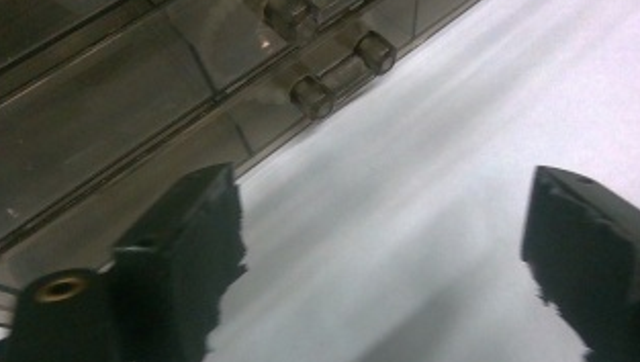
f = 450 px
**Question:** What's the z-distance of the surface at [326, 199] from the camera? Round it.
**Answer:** About 14 cm.

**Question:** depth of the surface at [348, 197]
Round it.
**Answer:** About 14 cm.

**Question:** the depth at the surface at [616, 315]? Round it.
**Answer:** About 7 cm.

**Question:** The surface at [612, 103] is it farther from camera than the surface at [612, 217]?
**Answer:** Yep.

